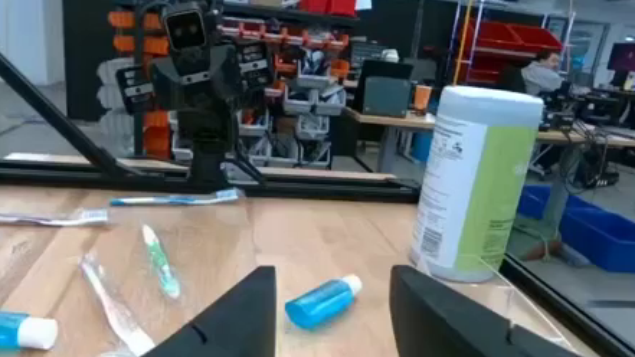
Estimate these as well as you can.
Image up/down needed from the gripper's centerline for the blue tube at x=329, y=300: down
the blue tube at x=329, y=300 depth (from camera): 43.4 cm
